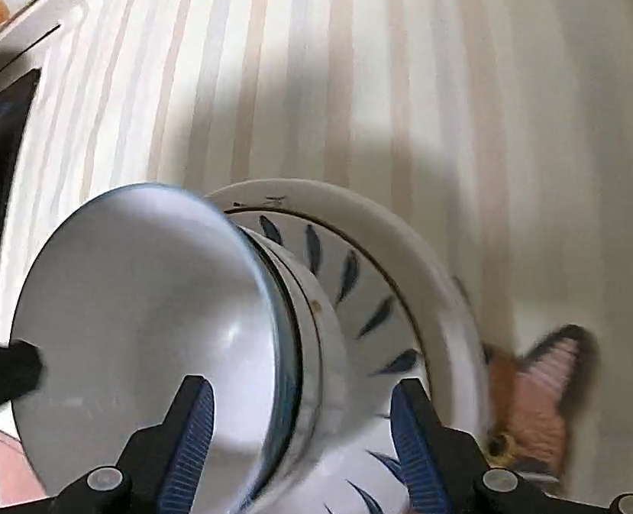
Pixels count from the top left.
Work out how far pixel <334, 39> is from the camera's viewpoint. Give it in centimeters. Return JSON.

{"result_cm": 25.3}

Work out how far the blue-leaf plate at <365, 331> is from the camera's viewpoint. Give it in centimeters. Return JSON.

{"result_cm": 17.8}

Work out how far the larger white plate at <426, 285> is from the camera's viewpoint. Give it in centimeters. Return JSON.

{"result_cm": 17.0}

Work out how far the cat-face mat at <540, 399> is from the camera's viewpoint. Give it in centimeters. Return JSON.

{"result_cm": 17.3}

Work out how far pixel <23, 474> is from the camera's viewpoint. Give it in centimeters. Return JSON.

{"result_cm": 31.9}

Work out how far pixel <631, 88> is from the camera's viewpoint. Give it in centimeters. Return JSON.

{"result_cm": 17.4}

